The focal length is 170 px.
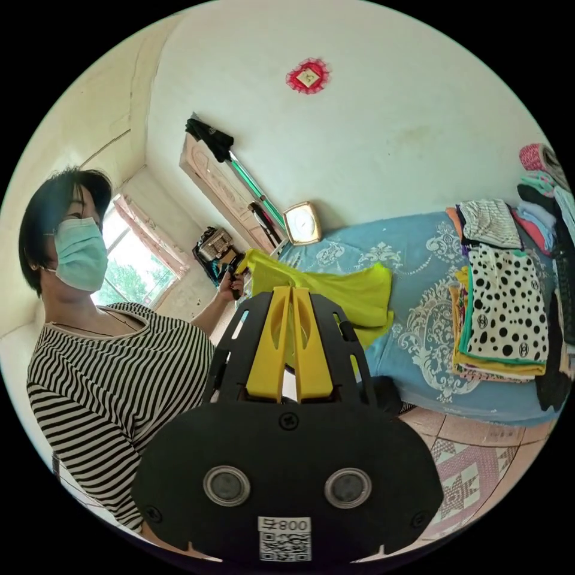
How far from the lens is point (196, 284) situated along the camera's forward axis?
303.3 centimetres

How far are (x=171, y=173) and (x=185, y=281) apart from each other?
1.97 m

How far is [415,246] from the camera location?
2.244ft

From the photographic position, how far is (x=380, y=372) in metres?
0.47

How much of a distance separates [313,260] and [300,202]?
554mm

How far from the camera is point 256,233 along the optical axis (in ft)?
7.16

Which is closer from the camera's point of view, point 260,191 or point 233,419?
point 233,419

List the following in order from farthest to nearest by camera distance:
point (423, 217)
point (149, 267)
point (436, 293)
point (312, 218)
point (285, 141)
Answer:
point (149, 267)
point (312, 218)
point (285, 141)
point (423, 217)
point (436, 293)

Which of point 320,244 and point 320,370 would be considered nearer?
point 320,370

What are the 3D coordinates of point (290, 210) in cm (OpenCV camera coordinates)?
(1.1, -72.2, 138.3)

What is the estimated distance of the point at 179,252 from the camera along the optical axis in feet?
8.73

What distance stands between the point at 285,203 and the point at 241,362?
1.60 metres

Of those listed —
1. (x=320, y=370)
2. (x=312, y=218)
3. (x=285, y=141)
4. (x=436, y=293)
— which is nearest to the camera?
(x=320, y=370)

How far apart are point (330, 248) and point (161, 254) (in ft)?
9.48

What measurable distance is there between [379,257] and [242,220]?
189.0 cm

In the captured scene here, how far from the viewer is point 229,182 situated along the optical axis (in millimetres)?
1473

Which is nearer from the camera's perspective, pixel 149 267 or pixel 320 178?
pixel 320 178

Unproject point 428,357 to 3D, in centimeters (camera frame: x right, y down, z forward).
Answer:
(42.4, 19.9, 38.4)

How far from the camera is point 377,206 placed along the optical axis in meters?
0.95

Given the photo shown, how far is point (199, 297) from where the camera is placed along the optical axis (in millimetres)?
3077

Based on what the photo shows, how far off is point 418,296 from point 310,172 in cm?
106.8

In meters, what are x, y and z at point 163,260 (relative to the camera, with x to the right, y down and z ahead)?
(-2.232, -0.570, 2.456)

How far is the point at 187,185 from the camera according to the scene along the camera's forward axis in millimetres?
1976
